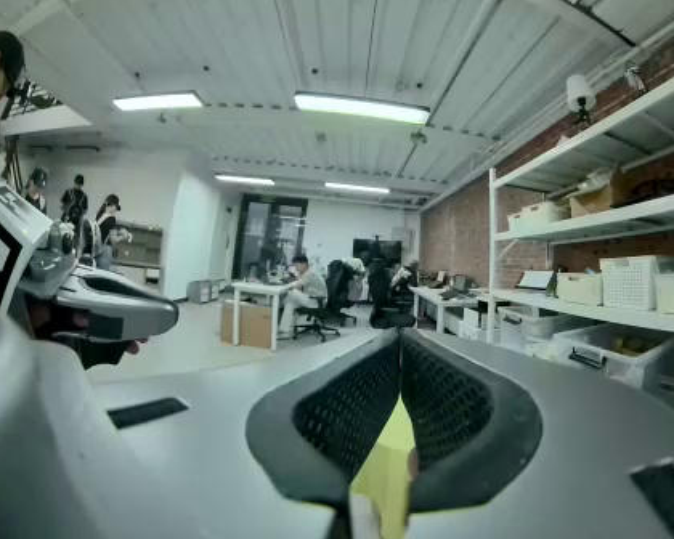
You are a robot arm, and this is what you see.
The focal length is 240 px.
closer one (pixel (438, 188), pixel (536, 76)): pixel (536, 76)
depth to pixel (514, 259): 2.12 meters
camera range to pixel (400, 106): 1.66 meters
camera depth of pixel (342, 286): 3.67 meters
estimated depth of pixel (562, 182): 1.20 meters
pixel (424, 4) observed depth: 0.91 meters
